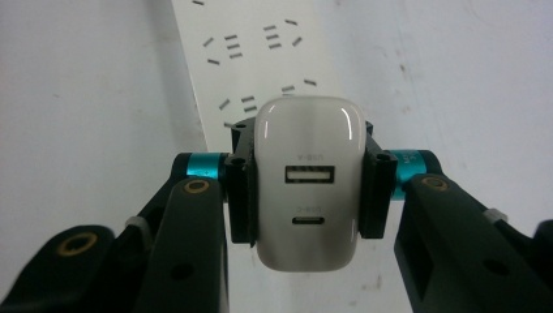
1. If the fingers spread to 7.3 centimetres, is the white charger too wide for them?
No.
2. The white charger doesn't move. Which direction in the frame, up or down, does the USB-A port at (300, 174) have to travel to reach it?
Up.
